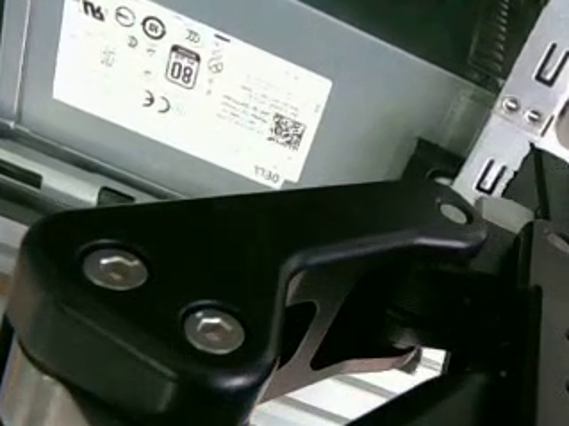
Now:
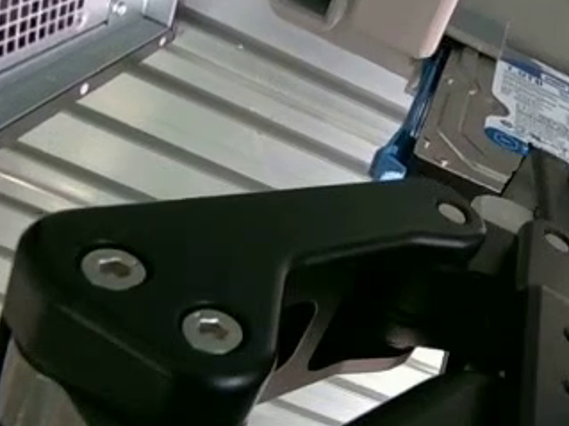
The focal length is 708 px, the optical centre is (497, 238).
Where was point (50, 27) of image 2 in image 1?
hidden
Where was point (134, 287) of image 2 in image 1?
on the gripper
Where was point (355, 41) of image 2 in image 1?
out of view
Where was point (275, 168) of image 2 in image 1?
hidden
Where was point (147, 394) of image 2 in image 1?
on the gripper
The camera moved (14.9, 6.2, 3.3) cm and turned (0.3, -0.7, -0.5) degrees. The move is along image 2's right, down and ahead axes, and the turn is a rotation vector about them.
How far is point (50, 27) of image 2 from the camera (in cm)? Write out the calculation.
In image 1: hidden, so can't triangulate
Depth ~ 27.5 cm
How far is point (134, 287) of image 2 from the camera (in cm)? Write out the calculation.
In image 1: it moves with the camera, so can't triangulate
Depth ~ 7.2 cm
